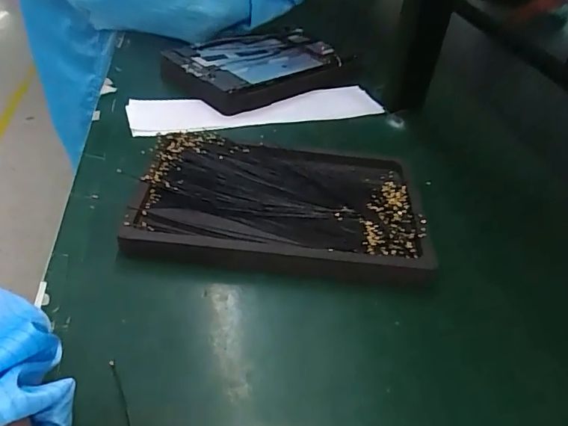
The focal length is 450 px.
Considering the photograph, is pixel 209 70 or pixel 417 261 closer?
pixel 417 261

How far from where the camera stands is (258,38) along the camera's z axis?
637mm

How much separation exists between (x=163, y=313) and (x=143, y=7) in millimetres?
520

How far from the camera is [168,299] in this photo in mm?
327

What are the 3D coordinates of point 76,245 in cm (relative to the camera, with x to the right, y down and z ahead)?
(-16.8, 2.6, 36.2)

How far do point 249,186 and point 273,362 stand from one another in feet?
0.545

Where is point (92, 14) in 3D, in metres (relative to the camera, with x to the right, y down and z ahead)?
(-0.307, -0.317, 0.716)

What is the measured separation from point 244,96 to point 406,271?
297 millimetres

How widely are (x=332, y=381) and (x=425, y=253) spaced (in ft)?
0.409

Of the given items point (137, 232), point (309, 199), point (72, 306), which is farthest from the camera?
point (309, 199)

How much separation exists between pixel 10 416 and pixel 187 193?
24.2 centimetres

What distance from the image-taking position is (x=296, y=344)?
30.4 centimetres

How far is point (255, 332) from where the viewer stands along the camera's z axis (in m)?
0.309

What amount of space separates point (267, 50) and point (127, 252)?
0.383 meters

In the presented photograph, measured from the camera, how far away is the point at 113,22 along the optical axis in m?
0.708

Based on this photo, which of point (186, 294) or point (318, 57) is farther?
point (318, 57)

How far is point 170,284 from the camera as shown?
0.341 metres

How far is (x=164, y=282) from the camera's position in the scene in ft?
1.124

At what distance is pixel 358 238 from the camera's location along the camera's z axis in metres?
0.359

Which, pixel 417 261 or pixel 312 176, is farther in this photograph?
pixel 312 176

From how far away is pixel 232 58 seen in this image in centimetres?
59.1

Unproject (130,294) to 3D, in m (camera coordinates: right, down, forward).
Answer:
(-0.113, 0.060, 0.329)

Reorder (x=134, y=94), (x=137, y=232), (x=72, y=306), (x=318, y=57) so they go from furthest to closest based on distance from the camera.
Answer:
1. (x=318, y=57)
2. (x=134, y=94)
3. (x=137, y=232)
4. (x=72, y=306)
